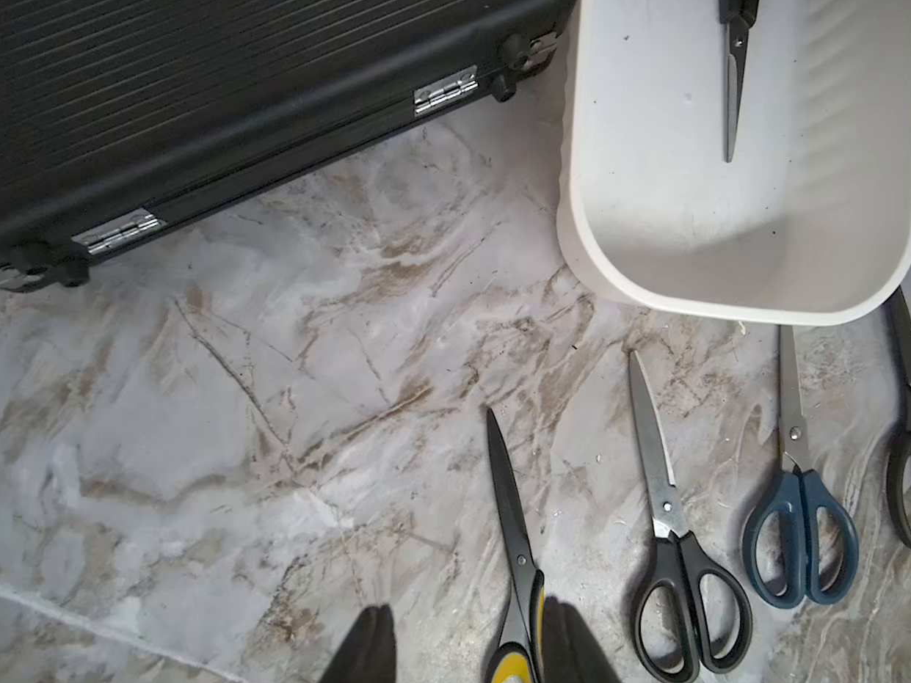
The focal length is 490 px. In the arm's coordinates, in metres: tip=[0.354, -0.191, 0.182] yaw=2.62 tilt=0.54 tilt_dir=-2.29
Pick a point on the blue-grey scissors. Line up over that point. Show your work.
Blue-grey scissors: at (796, 495)
Going straight down, the gripper lands at: (437, 466)
Offset right in the image ≈ 0.196 m
Offset up in the image ≈ -0.019 m
Image right, in the arm's axes = (cos(yaw), sin(yaw)) = (cos(2.62), sin(2.62)) = (-0.867, 0.498)
Image up, in the arm's axes = (-sin(yaw), cos(yaw)) = (-0.498, -0.867)
Move = offset right * image right + offset up * image up = 0.196 * (-0.867, 0.498) + (-0.019) * (-0.498, -0.867) = (-0.160, 0.114) m
Target = tip + move = (0.354, -0.191) + (-0.160, 0.114) = (0.194, -0.077) m
Length of the move = sqrt((-0.160)^2 + 0.114^2) = 0.196 m
Lined up to begin with (within 0.02 m)? 0.196 >= 0.02, so no
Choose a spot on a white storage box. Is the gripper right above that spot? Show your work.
White storage box: at (781, 235)
Going straight down, the gripper lands at: (437, 466)
Offset right in the image ≈ 0.196 m
Offset up in the image ≈ 0.117 m
Image right, in the arm's axes = (cos(yaw), sin(yaw)) = (cos(2.62), sin(2.62)) = (-0.867, 0.498)
Image up, in the arm's axes = (-sin(yaw), cos(yaw)) = (-0.498, -0.867)
Move = offset right * image right + offset up * image up = 0.196 * (-0.867, 0.498) + 0.117 * (-0.498, -0.867) = (-0.228, -0.004) m
Target = tip + move = (0.354, -0.191) + (-0.228, -0.004) = (0.126, -0.195) m
Length of the move = sqrt((-0.228)^2 + (-0.004)^2) = 0.228 m
Lined up (within 0.02 m)? 0.228 >= 0.02, so no
